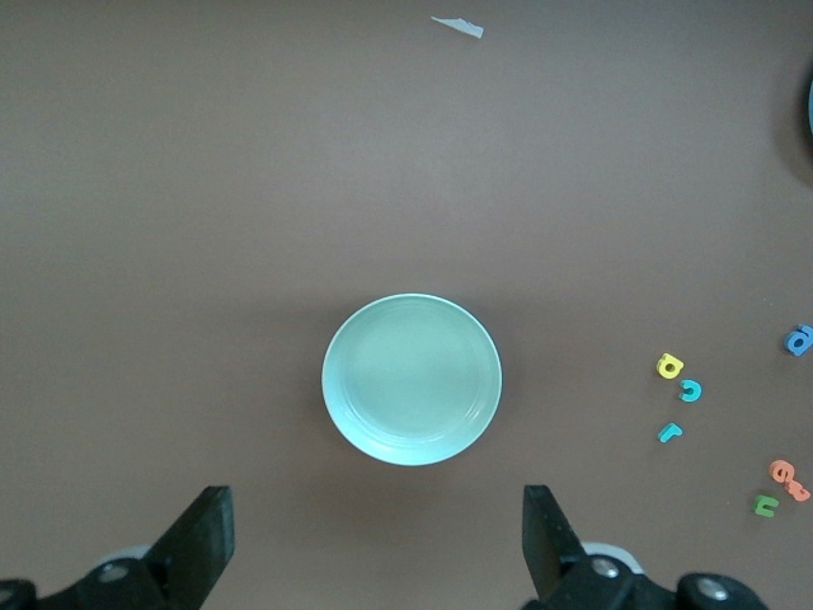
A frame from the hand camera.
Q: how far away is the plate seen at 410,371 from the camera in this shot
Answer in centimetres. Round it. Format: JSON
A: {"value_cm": 56}
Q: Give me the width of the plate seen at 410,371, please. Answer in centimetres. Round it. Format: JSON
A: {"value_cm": 20}
